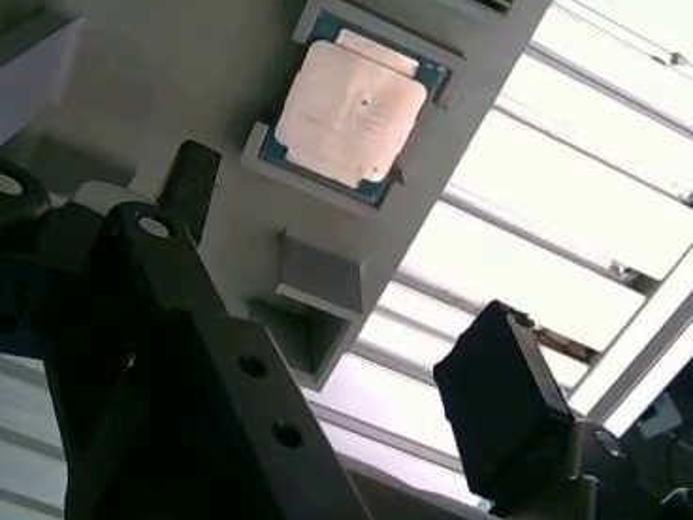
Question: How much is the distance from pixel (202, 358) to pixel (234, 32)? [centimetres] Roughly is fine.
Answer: 20 cm

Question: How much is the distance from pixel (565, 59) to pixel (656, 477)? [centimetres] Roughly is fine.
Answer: 139 cm

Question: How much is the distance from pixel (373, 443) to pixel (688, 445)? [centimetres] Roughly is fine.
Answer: 126 cm

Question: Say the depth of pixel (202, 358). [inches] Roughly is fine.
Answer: 3 in

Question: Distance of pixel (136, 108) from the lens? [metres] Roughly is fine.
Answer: 0.27 m

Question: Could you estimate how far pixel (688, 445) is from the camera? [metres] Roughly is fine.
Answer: 1.42 m

